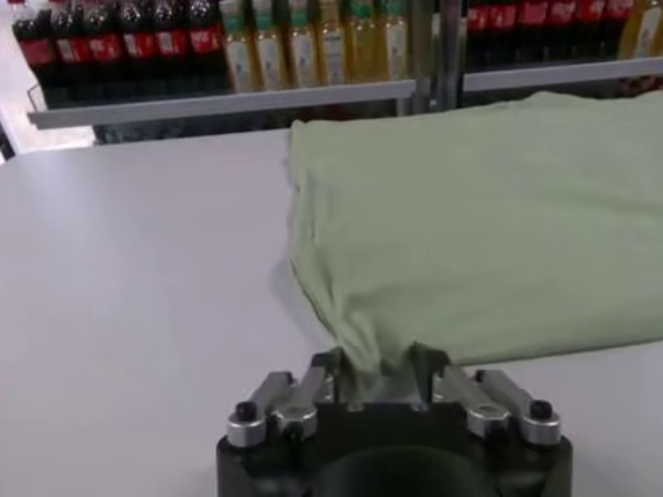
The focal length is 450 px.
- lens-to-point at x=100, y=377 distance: 24 cm
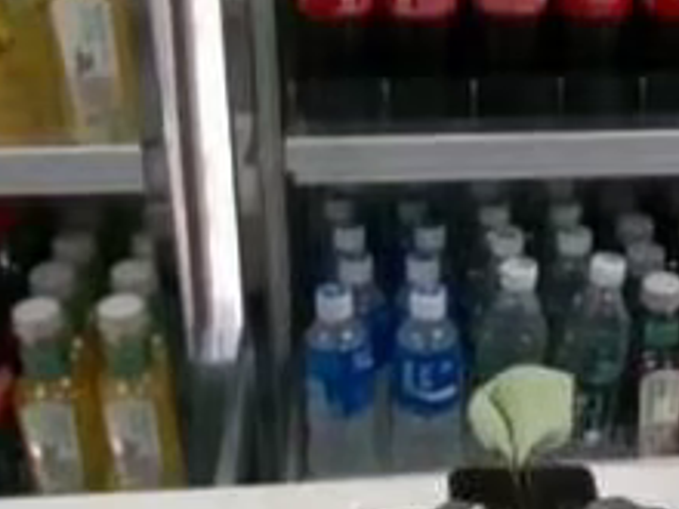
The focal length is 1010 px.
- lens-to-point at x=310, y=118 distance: 86 cm
